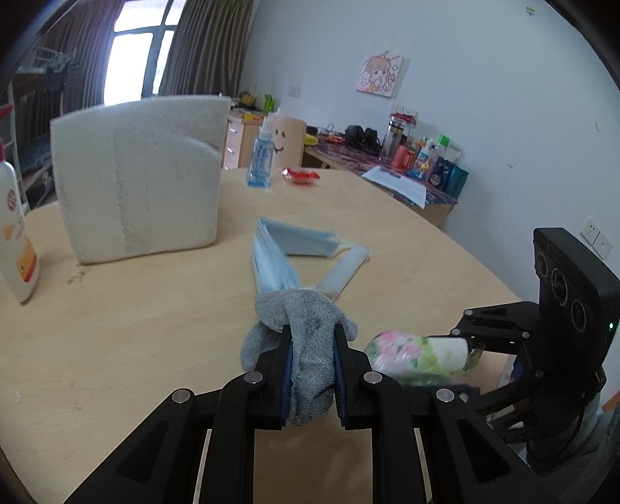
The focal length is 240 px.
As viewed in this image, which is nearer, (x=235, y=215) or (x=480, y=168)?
(x=235, y=215)

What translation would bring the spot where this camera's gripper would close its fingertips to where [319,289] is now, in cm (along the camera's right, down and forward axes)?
(0.8, -1.6, 10.6)

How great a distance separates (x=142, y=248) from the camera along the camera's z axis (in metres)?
0.20

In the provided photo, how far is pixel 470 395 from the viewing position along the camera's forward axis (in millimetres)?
109

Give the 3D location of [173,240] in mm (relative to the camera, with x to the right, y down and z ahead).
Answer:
(-146, -31, 219)

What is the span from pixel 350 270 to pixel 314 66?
6.552ft

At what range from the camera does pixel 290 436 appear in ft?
0.41

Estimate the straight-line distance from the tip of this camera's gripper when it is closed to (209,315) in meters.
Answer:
0.10

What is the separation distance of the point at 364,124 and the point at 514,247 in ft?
3.58

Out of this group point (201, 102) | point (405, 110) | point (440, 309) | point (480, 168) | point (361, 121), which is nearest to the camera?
point (201, 102)

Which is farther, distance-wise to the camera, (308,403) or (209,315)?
(209,315)

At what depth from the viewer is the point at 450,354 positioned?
133 millimetres

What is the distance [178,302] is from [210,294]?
31 mm

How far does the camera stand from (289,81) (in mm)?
1698

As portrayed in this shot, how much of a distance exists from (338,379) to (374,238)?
30.5 centimetres

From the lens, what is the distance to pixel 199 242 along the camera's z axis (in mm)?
239

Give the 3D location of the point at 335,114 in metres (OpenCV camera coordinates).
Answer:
(0.161, -1.083, 1.401)

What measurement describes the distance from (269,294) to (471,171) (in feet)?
3.73

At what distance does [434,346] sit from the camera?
138 millimetres

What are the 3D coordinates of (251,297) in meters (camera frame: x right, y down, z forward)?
(-0.055, 0.025, 0.212)

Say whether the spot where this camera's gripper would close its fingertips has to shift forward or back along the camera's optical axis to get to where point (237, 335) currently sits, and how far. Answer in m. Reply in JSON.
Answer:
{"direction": "forward", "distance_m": 0.047}

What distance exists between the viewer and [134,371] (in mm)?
125

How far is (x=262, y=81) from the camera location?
2040mm

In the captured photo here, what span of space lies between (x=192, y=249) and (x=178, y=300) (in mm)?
76

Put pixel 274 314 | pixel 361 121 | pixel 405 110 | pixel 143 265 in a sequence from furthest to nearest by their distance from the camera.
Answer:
pixel 361 121 > pixel 405 110 > pixel 143 265 > pixel 274 314

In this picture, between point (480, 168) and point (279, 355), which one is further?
point (480, 168)

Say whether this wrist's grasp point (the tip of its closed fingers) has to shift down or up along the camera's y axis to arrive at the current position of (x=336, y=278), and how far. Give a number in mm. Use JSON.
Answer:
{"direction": "up", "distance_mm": 25}
